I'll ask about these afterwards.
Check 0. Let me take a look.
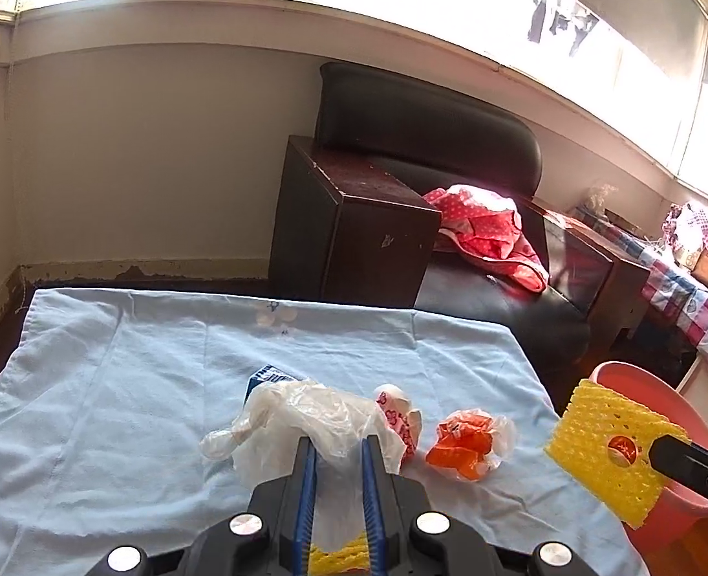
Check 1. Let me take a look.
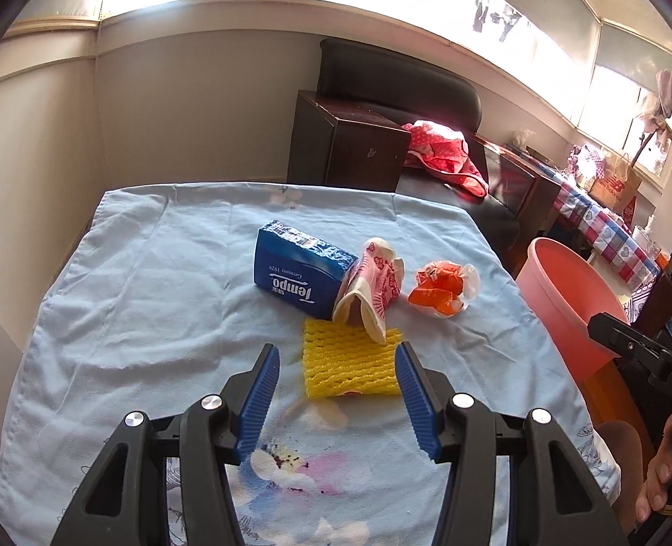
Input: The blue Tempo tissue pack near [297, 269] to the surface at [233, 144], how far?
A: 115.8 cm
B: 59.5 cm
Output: A
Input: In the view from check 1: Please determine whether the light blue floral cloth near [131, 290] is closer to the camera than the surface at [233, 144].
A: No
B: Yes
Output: B
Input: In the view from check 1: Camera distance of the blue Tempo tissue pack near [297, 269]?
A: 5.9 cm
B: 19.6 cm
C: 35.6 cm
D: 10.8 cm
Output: B
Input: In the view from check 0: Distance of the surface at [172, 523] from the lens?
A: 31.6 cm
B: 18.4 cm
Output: B
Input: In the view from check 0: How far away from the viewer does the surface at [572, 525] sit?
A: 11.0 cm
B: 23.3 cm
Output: B
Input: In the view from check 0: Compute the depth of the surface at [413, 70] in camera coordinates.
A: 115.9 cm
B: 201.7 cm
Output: A
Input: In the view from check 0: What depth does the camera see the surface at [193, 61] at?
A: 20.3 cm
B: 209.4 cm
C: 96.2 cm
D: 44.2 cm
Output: C
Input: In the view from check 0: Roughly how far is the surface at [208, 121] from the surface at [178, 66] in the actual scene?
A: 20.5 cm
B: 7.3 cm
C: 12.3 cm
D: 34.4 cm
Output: A
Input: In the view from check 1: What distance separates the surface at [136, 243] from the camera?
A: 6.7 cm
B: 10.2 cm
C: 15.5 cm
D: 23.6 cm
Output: D
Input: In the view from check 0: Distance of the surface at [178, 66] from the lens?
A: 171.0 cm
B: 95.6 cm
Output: B
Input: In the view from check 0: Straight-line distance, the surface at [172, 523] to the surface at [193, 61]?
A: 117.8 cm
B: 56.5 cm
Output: A
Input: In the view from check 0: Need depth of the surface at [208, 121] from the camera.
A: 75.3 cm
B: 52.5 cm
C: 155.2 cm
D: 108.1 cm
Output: D
